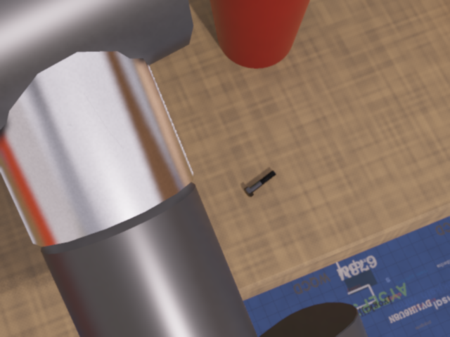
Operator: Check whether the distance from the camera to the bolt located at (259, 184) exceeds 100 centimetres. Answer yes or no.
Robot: no
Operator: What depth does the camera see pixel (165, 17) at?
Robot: 22.6 centimetres
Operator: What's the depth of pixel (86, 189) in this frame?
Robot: 22.1 centimetres
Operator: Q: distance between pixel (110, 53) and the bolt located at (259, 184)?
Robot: 27.9 centimetres
